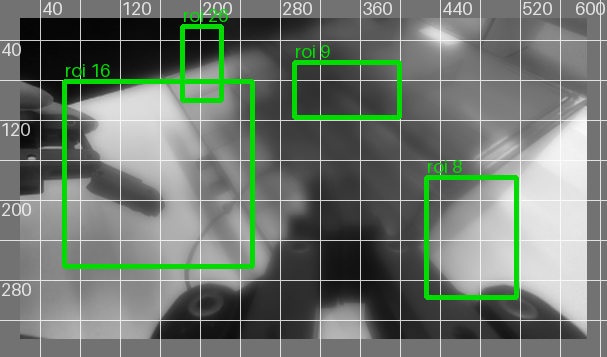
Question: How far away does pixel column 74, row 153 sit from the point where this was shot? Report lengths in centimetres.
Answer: about 15.4 centimeters

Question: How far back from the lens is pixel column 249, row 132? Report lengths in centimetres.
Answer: about 29.3 centimeters

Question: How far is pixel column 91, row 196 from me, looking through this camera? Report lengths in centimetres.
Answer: about 24.6 centimeters

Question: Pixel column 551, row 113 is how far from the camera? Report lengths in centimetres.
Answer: about 16.1 centimeters

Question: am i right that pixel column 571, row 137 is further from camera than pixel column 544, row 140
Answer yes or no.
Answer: yes

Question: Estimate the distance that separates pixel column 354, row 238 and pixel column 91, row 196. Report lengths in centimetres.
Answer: about 25.7 centimeters

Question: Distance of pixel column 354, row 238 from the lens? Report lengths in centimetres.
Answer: about 7.9 centimeters

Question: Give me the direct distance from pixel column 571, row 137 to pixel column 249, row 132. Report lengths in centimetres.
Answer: about 32.7 centimeters

